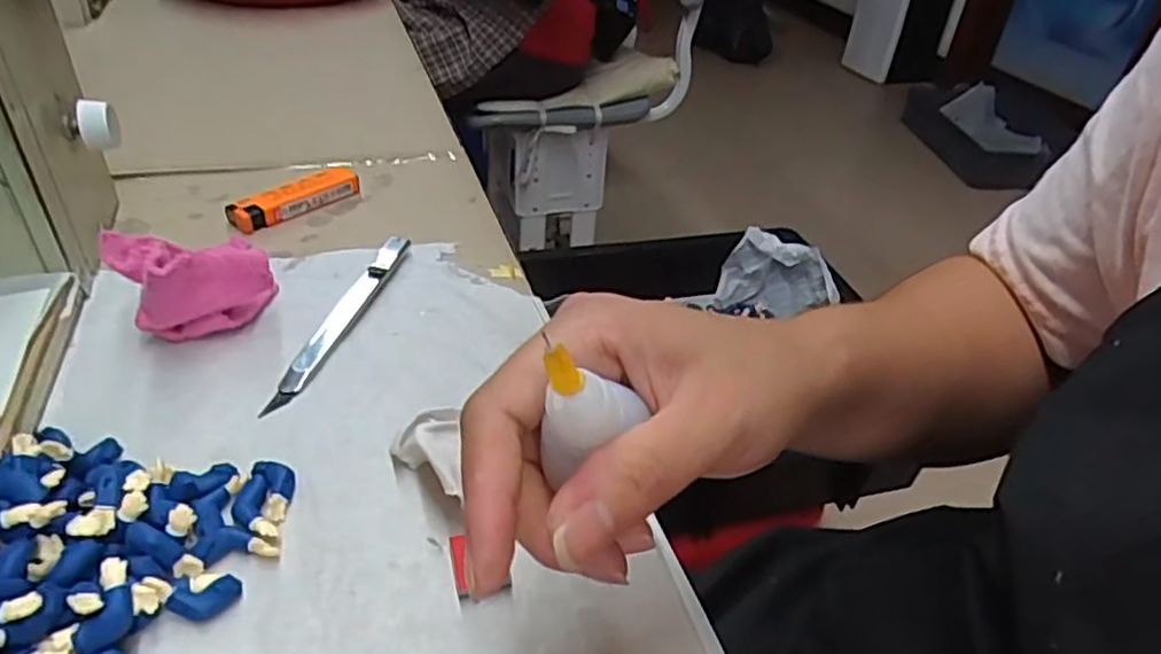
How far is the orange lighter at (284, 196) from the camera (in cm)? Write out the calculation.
Edges: (229, 222), (357, 174)
Real size ≈ 8.4 cm
Size in pixels = √((357 − 229)² + (222 − 174)²) = 137 px
Focal length ≈ 740 px
Depth = focal length × real size / size in pixels = 740 × 8.4 / 137 = 45.4 cm
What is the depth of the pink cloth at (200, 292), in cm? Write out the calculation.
Edges: (103, 262), (274, 273)
Real size ≈ 8.0 cm
Size in pixels = √((274 − 103)² + (273 − 262)²) = 171 px
Depth = focal length × real size / size in pixels = 740 × 8.0 / 171 = 34.6 cm
